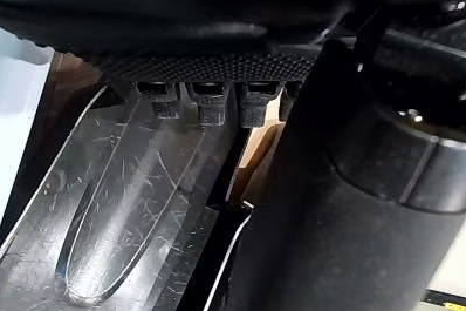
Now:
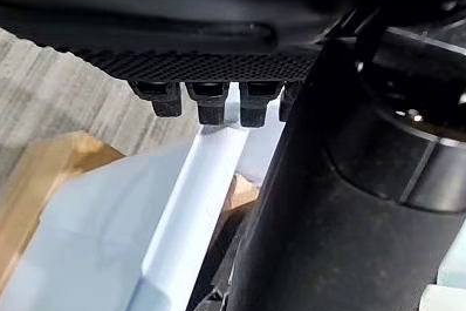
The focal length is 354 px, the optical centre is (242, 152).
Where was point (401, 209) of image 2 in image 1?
on the gripper
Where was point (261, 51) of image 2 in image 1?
on the gripper
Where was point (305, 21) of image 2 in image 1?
on the gripper
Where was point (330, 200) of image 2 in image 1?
on the gripper
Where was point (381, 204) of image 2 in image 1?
on the gripper
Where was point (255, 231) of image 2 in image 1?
on the gripper
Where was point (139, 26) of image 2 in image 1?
on the gripper
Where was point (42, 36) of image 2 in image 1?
on the gripper
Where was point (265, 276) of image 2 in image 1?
on the gripper
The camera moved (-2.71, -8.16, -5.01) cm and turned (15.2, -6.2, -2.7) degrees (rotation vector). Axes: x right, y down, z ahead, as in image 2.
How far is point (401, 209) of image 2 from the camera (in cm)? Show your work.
Same point in image 1: it moves with the camera, so can't triangulate
Estimated depth ≈ 6.1 cm
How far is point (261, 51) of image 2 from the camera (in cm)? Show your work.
Same point in image 1: it moves with the camera, so can't triangulate
Estimated depth ≈ 6.5 cm
